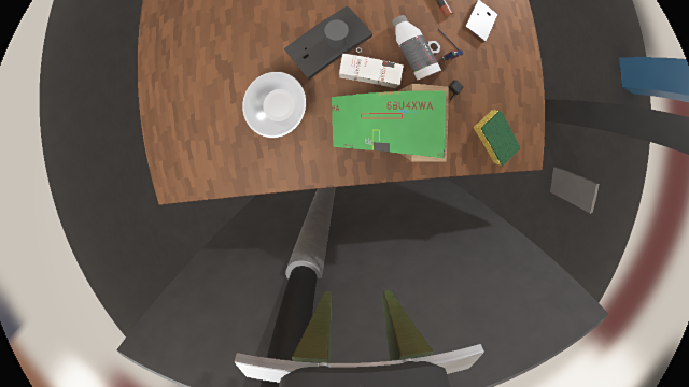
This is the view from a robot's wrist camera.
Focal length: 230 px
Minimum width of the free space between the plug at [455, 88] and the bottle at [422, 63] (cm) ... 4
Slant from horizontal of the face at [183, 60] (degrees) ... 0
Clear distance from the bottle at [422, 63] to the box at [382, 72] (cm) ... 2
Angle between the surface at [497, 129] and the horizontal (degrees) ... 0
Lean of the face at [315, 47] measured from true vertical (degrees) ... 90
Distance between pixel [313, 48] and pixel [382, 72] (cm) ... 14
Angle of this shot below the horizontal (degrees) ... 71
